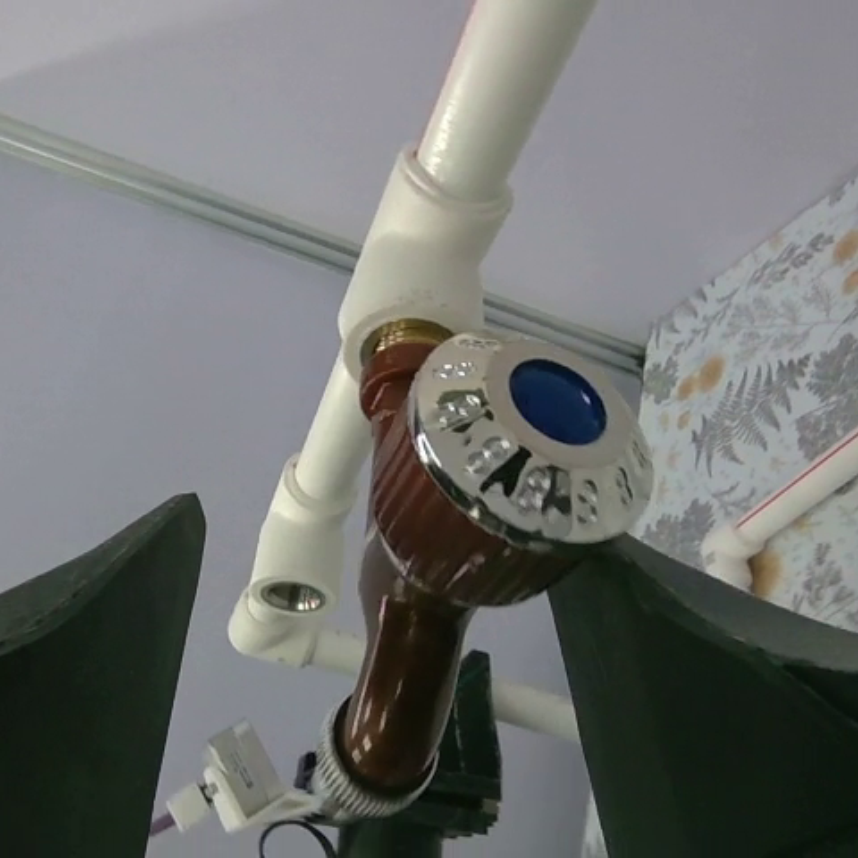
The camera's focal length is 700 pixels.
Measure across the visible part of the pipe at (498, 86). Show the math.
True span ≈ 2.4 cm
Opposite edges: (453, 63), (542, 108)
Span in the image = √((542 - 453)² + (108 - 63)²) = 100 px
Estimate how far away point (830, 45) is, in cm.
51.5
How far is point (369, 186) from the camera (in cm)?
76.8
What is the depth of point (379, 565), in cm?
13.3
